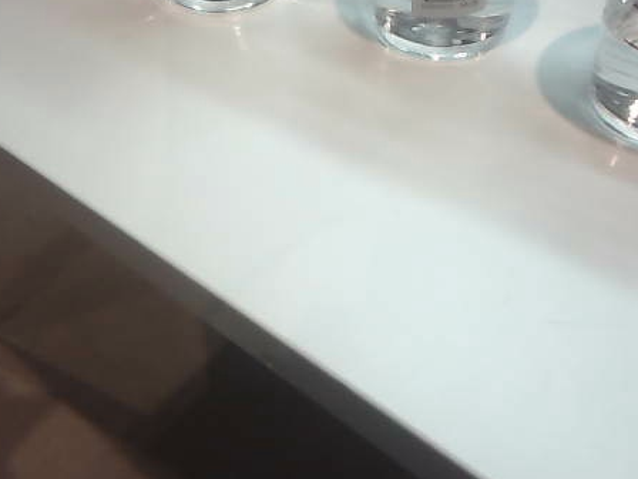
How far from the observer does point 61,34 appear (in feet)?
1.077

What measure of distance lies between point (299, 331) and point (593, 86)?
0.166 metres

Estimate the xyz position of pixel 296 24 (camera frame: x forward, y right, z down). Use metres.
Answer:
(0.329, -0.011, -0.108)

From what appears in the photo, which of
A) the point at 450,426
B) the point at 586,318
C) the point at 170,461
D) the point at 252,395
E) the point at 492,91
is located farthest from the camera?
the point at 252,395

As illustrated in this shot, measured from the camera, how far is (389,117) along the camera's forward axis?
0.911 feet

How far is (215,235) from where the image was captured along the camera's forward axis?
0.766 ft

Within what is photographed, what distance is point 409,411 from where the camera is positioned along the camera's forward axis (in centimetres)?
18.6

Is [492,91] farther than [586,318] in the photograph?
Yes

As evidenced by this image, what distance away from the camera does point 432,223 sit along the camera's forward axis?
23.6 centimetres

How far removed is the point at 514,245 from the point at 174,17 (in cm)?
21.5

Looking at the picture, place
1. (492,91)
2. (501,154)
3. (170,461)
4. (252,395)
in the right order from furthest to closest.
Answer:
(252,395), (170,461), (492,91), (501,154)

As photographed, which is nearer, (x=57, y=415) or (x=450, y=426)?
(x=450, y=426)

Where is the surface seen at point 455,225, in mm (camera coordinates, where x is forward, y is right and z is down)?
(234, 49, -5)

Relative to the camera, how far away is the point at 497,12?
296mm

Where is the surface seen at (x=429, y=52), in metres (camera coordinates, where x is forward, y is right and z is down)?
(0.304, 0.051, -0.087)

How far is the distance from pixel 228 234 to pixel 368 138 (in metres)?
0.075

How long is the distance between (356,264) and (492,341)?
0.169 ft

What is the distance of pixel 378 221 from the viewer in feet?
0.777

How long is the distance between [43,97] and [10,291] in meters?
1.040

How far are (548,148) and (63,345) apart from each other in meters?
1.044

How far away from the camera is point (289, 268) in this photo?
0.729ft

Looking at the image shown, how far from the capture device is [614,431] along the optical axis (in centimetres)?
18.1

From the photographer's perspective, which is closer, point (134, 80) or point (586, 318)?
point (586, 318)
